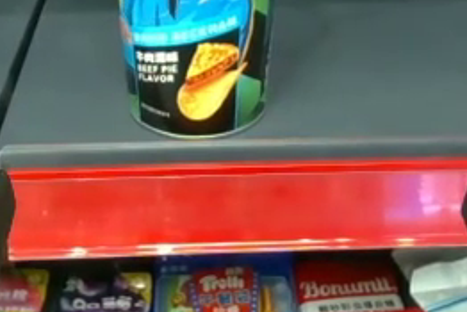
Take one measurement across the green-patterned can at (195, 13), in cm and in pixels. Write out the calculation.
Real size: about 5.5 cm
Opposite edges: (122, 13), (270, 13)
Apparent size = 270 - 122 = 148 px
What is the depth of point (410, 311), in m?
0.621
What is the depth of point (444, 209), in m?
0.240
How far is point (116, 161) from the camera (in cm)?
23.6
